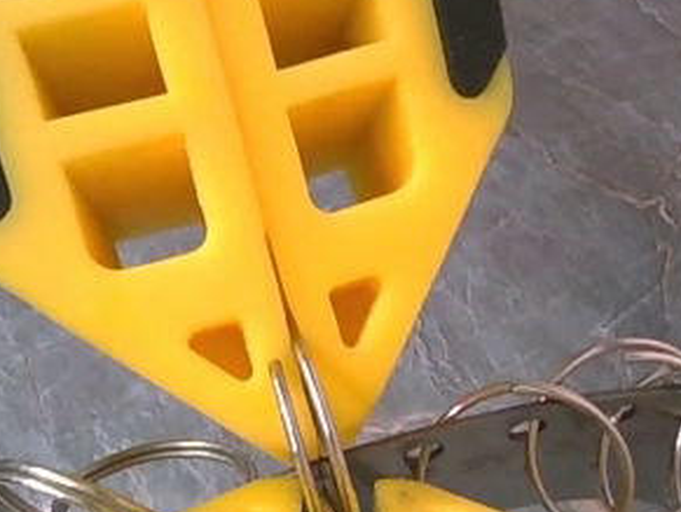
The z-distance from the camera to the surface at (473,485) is 16.8 centimeters.
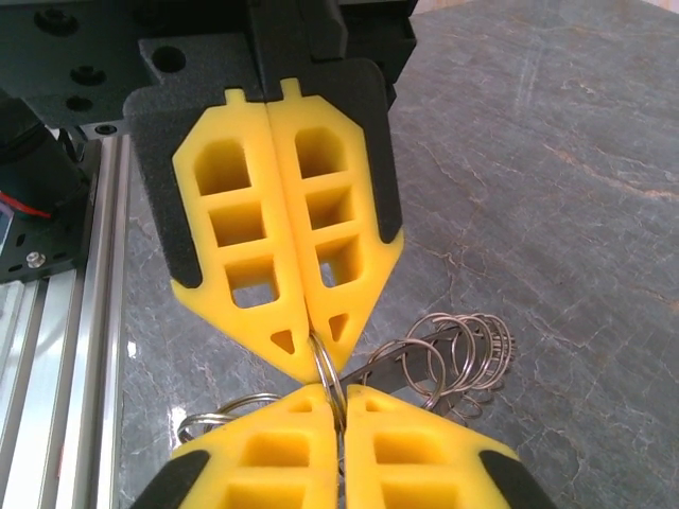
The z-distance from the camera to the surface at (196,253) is 8.3 centimeters.
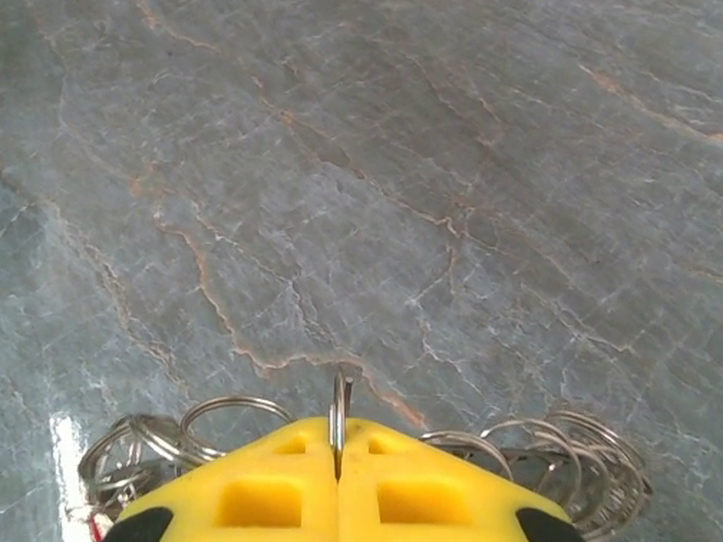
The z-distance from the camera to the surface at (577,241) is 29.5 centimeters.
